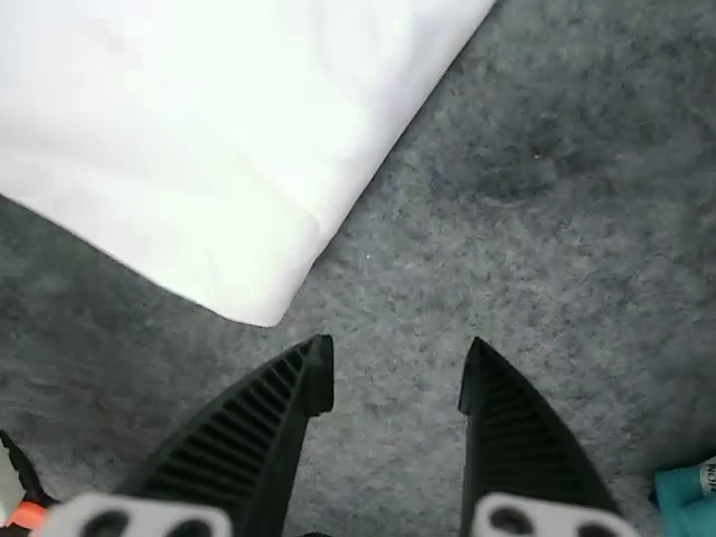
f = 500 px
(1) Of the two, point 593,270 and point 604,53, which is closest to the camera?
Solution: Point 604,53
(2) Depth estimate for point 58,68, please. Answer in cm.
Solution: Around 15.6 cm
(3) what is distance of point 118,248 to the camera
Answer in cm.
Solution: Around 18.6 cm
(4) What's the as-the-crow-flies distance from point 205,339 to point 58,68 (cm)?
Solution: Around 10.7 cm
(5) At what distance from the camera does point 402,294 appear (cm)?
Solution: Around 19.3 cm
